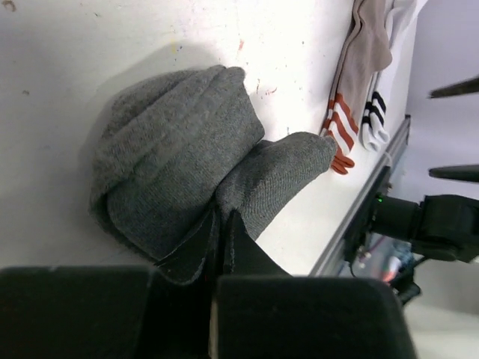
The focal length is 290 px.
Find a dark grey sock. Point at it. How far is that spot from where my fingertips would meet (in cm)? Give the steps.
Where the fingertips would meet: at (226, 216), depth ~ 14.9 cm
Dark grey sock: at (277, 170), depth ~ 14.4 cm
Ahead = object depth - fingertip depth = 14.4 - 14.9 = -0.5 cm
Right of the fingertips ~ 2.5 cm
Down from the fingertips ~ -2.3 cm
Distance = sqrt(ahead**2 + right**2 + down**2) = sqrt((-0.5)**2 + 2.5**2 + (-2.3)**2) = 3.4 cm
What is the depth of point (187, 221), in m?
0.14
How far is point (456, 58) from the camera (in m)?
0.53
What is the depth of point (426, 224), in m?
0.40
